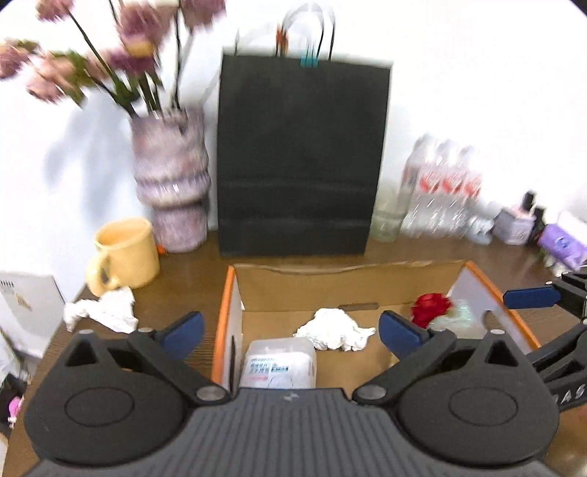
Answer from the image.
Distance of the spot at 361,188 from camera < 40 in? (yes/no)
yes

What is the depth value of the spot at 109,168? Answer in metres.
0.473 m

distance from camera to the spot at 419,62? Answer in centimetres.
41.4 cm

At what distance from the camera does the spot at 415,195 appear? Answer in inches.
20.2 in

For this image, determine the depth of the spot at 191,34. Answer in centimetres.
25.3 cm

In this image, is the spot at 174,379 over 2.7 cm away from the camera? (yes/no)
yes

